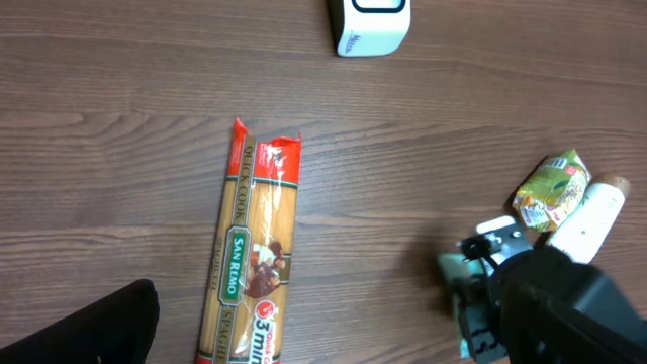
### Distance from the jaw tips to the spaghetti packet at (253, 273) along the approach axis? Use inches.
7 in

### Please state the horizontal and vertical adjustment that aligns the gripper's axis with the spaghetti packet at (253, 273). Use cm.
left 7 cm and down 16 cm

